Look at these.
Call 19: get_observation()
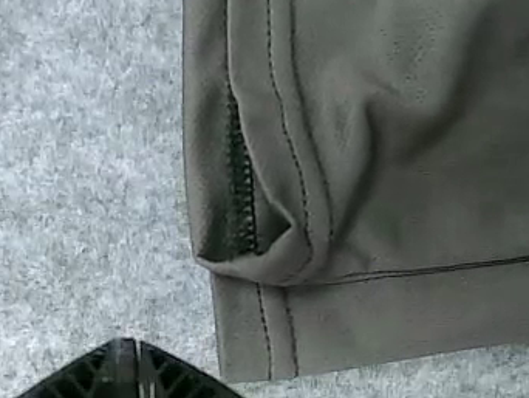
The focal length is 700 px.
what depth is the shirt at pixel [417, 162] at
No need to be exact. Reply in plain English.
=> Roughly 0.19 metres from the viewpoint.
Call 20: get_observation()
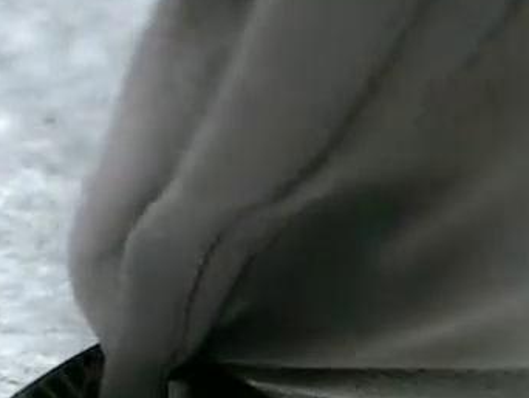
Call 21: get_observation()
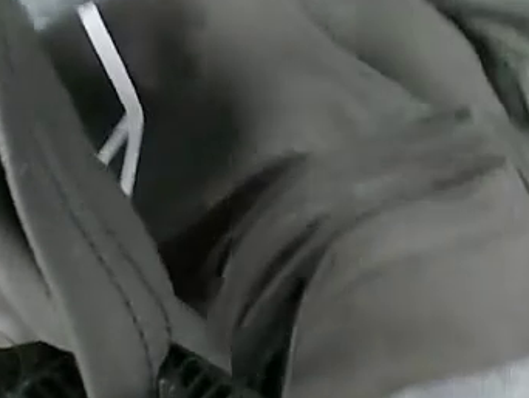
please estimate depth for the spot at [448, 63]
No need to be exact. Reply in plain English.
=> The spot at [448, 63] sits about 0.21 metres away.
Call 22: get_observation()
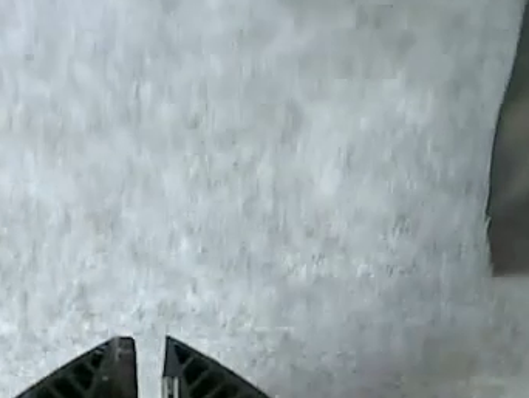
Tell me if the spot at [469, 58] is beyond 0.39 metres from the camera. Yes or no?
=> no
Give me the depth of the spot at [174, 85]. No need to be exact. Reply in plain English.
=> Estimated at 0.19 metres.
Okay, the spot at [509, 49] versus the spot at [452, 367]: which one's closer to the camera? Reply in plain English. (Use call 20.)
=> It's the spot at [509, 49].
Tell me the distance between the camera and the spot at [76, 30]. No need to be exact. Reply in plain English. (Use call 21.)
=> I'd say 0.19 metres.
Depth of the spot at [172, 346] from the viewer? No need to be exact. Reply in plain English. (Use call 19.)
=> About 0.20 metres.
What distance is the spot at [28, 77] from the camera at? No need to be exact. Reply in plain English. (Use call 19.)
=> 0.18 metres.
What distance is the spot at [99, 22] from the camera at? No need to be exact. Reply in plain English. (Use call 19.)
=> 0.18 metres or so.
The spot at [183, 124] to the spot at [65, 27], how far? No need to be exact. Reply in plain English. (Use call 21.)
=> Just about 0.04 metres.
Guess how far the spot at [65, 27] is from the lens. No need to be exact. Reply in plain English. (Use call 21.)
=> Approximately 0.19 metres.
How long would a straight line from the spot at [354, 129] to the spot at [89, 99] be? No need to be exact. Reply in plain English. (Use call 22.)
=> Looks like 0.08 metres.
